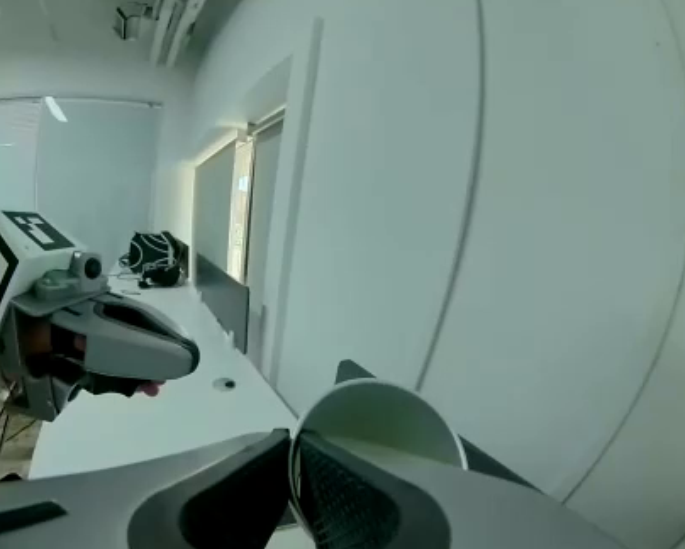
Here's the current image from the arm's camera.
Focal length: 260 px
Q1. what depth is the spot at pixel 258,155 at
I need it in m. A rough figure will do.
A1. 1.36 m

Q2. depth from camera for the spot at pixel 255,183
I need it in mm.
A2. 1392 mm

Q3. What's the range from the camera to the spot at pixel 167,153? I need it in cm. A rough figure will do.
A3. 213 cm

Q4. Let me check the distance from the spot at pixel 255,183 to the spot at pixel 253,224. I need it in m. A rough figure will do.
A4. 0.24 m

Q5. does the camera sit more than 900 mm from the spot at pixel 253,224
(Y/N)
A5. Y

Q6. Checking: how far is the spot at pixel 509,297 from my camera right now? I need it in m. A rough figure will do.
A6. 0.35 m

